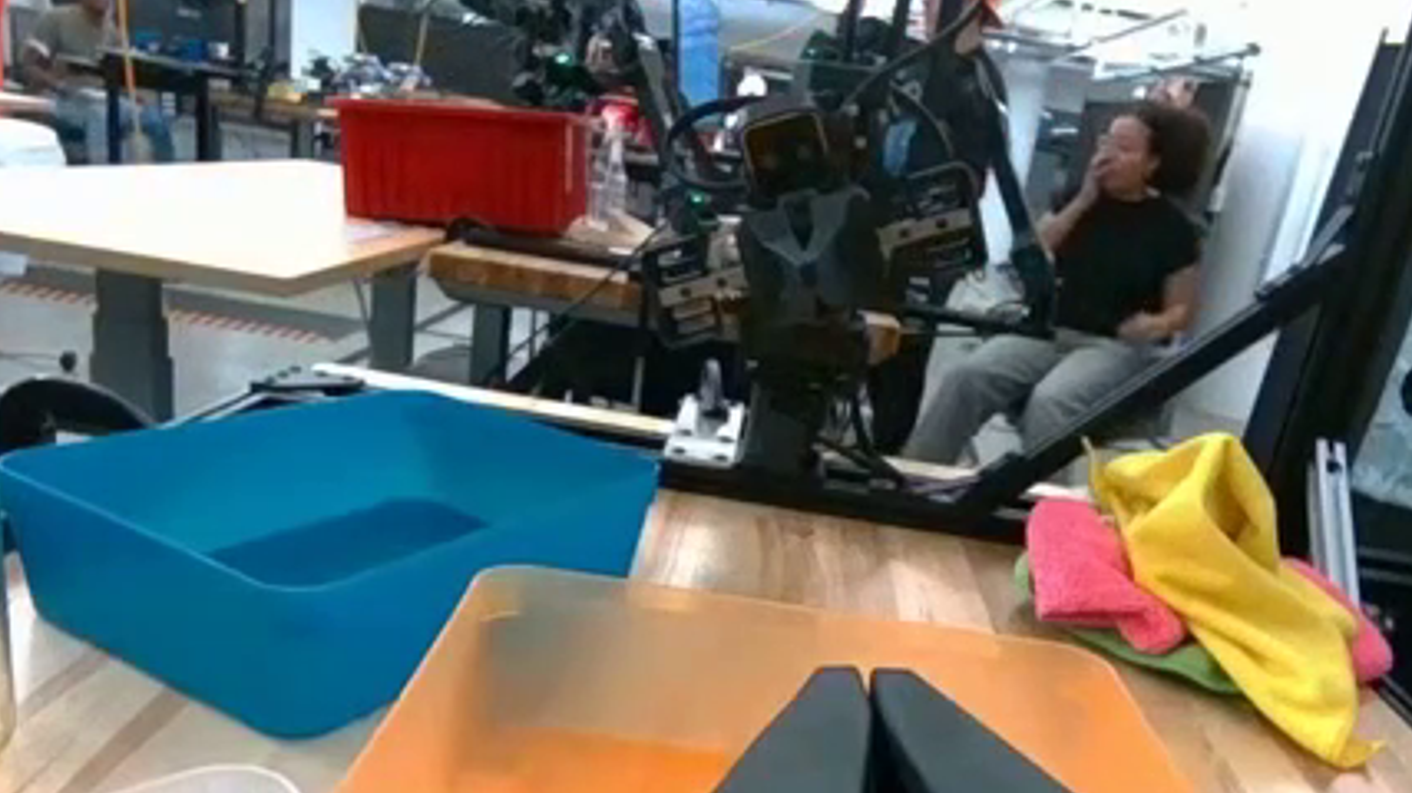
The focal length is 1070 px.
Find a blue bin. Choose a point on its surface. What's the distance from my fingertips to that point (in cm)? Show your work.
Where the fingertips would meet: at (878, 725), depth ≈ 11.0 cm
Blue bin: at (259, 546), depth ≈ 57.1 cm
Forward = object depth - fingertip depth = 57.1 - 11.0 = 46.1 cm
Right of the fingertips ≈ -28.8 cm
Down from the fingertips ≈ -1.5 cm
Distance = √(forward² + right² + down²) = √(46.1² + (-28.8)² + (-1.5)²) = 54.4 cm
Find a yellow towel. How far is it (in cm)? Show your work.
Location: (1185, 497)
Opposite edges: (1152, 454), (1350, 764)
Span in pixels = √((1350 - 1152)² + (764 - 454)²) = 368 px
Real span ≈ 19.7 cm
Distance from the camera = focal length · real span / span in pixels = 1070 · 19.7 / 368 = 57.3 cm
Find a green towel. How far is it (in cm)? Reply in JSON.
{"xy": [1185, 662], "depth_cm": 58.3}
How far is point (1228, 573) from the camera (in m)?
0.57
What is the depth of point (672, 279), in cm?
60.1
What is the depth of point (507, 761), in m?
0.42
